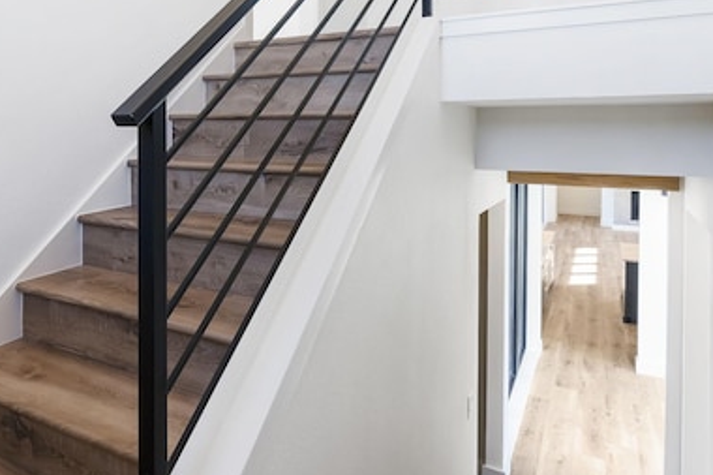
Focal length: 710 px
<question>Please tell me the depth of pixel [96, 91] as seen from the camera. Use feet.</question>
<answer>Looks like 12.1 ft.</answer>
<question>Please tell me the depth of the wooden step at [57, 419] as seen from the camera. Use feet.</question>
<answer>Looks like 8.2 ft.</answer>
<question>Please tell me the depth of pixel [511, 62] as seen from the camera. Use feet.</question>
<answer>Looks like 11.3 ft.</answer>
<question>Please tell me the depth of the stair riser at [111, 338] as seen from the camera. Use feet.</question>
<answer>Looks like 9.5 ft.</answer>
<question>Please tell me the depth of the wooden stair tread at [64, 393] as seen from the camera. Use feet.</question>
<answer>Looks like 8.8 ft.</answer>
